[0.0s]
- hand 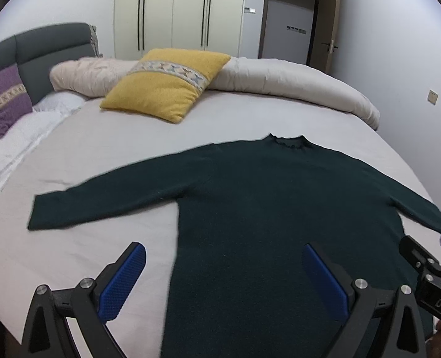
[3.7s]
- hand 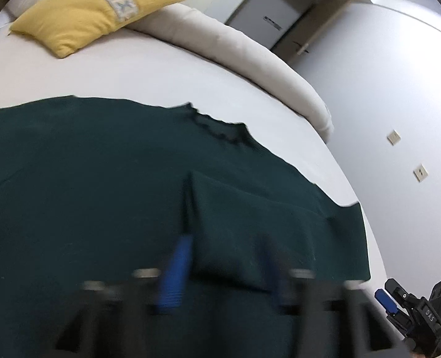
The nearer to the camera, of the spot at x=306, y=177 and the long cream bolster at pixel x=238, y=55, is the spot at x=306, y=177.
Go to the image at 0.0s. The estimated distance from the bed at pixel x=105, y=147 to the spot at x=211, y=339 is 519 millimeters.
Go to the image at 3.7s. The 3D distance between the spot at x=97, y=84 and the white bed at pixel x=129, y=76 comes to 67 millimeters.
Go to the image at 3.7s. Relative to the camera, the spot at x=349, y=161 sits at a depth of 1133 millimeters.
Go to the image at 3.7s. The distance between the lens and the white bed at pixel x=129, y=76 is 261 millimeters.
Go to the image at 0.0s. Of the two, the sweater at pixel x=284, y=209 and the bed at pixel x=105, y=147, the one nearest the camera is the sweater.
